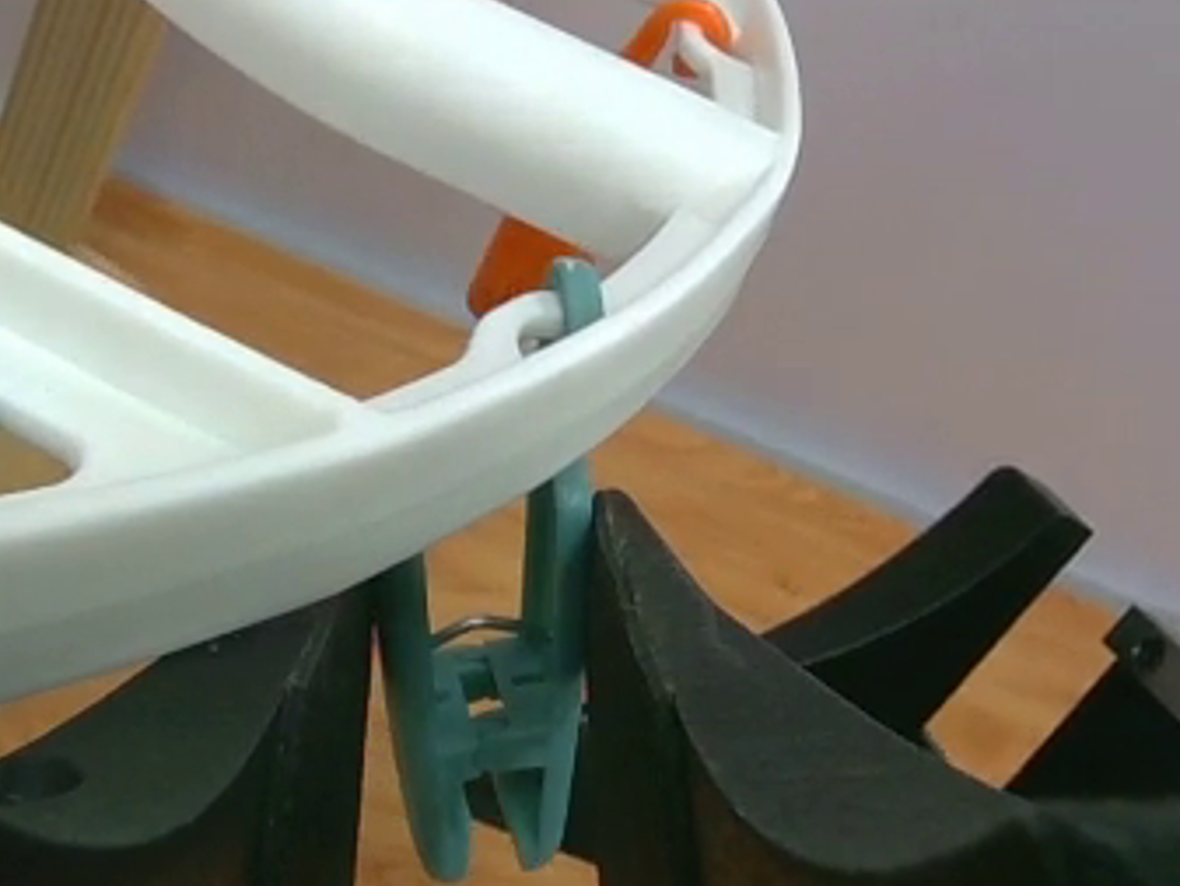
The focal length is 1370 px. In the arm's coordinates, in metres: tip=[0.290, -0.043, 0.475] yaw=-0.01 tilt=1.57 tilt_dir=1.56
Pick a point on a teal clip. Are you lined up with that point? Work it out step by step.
Teal clip: pixel (481, 709)
Where the gripper would land if lowered vertically: (482, 537)
Gap right in the picture ≈ -0.001 m
Gap up in the picture ≈ -0.020 m
Picture right, in the arm's axes = (cos(yaw), sin(yaw)) = (cos(-0.01), sin(-0.01)) = (1.000, -0.010)
Picture up, in the arm's axes = (-sin(yaw), cos(yaw)) = (0.010, 1.000)
Move = gap right × picture right + gap up × picture up = -0.001 × (1.000, -0.010) + (-0.020) × (0.010, 1.000) = (-0.001, -0.020) m
New position = tip + move = (0.290, -0.043) + (-0.001, -0.020) = (0.289, -0.063) m
Length of the move = √((-0.001)² + (-0.020)²) = 0.02002 m
Lined up (within 0.02 m)? 0.02002 ≥ 0.02, so no
